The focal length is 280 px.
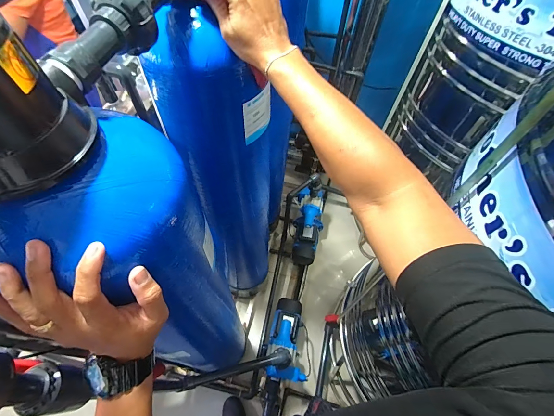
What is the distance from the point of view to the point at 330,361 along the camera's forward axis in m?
1.367

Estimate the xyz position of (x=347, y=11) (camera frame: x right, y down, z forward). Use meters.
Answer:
(0.288, -0.807, 1.199)

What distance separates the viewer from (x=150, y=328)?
0.288 m

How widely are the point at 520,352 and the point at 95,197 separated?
1.179ft

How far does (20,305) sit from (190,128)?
43.7 cm

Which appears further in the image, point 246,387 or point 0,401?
point 246,387

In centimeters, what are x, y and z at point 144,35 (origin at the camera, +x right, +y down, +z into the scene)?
(-15.7, -20.3, 33.3)

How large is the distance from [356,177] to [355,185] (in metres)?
0.011

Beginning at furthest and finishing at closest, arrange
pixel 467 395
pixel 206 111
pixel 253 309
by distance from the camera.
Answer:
pixel 253 309 > pixel 206 111 > pixel 467 395

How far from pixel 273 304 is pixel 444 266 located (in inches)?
52.35

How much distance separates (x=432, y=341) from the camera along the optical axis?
0.834ft

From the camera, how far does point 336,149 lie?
0.358m

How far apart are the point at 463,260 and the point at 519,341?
76mm

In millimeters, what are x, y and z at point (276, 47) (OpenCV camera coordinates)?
(-2, -224, 403)

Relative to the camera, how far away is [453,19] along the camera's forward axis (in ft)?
2.953

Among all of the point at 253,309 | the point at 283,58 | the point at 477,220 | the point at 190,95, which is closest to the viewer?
the point at 283,58

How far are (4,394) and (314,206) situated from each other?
1.359m

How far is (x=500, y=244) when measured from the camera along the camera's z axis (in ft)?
1.325

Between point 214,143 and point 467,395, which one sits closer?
point 467,395

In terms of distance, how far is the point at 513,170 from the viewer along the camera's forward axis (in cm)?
40.3

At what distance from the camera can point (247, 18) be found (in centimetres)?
38.1

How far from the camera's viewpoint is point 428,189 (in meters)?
0.316
